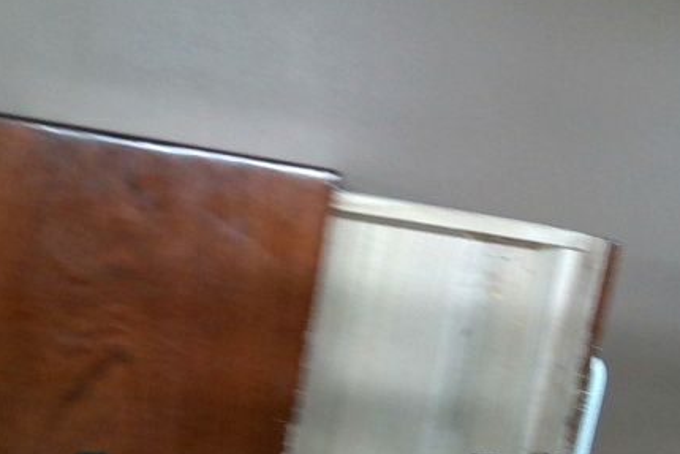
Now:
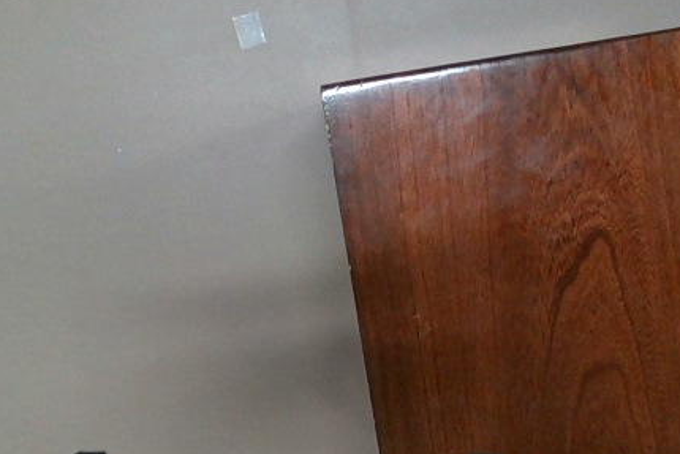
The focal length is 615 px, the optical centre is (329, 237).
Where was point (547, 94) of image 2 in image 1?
[99, 182]
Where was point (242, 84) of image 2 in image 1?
out of view
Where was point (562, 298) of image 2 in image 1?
[62, 414]
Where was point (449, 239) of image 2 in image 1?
out of view
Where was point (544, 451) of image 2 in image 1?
out of view
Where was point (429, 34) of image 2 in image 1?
[158, 83]
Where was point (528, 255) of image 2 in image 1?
[34, 354]
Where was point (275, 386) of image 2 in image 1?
out of view
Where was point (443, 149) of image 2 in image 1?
out of view
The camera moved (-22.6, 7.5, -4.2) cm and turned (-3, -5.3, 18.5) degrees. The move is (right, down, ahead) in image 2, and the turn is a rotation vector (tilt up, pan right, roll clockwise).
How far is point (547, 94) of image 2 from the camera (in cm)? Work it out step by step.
Same point in image 1: (99, 182)
Lens distortion: small
With the camera's turn undone = (99, 182) rotated by (3, 5.3, -18.5) degrees = (150, 217)
Parallax in x = 150 - 547 = -397 px
Pixels from centre = 150 - 329 = -179 px
Depth = (focal length * move right - pixels from centre * move ahead) / parallax = (615 * (-22.6) - (-179) * (-4.2)) / (-397) = (-13899 - 751.8) / (-397) = -14650.8 / (-397) = 36.9 cm
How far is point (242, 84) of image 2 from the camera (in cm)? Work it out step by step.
Same point in image 1: out of view, so can't triangulate
Depth: about 56.9 cm
